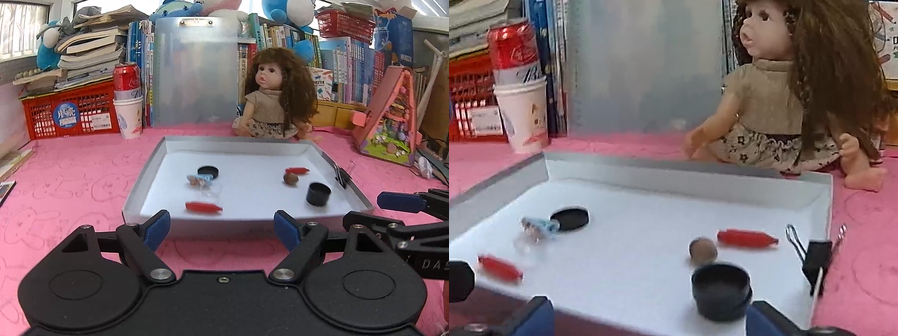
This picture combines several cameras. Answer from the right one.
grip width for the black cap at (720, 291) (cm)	3.4
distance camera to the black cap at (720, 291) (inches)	9.9
